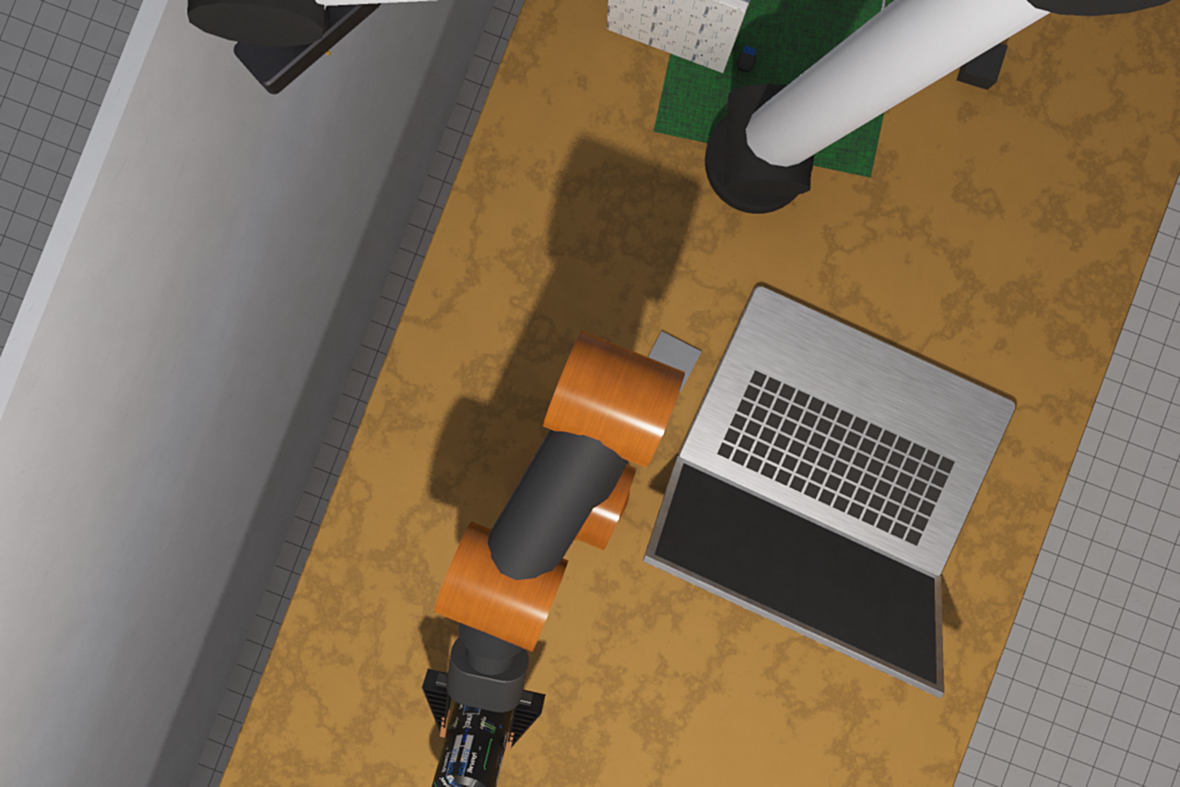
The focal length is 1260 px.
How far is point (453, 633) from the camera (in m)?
1.52
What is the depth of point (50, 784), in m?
1.59
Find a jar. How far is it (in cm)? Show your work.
Pixel: (473, 747)
Edges: (444, 741), (504, 755)
Size in pixels = √((504 − 444)² + (755 − 741)²) = 62 px
Real size ≈ 6.7 cm
Depth = focal length × real size / size in pixels = 1260 × 6.7 / 62 = 136.2 cm
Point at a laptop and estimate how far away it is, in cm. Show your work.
Pixel: (830, 485)
Edges: (694, 420), (956, 539)
Size in pixels = √((956 − 694)² + (539 − 420)²) = 288 px
Real size ≈ 34.3 cm
Depth = focal length × real size / size in pixels = 1260 × 34.3 / 288 = 150.1 cm
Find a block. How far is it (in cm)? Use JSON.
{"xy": [984, 67], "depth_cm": 150.5}
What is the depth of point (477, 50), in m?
2.48
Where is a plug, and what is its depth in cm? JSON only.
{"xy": [746, 59], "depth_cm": 153.0}
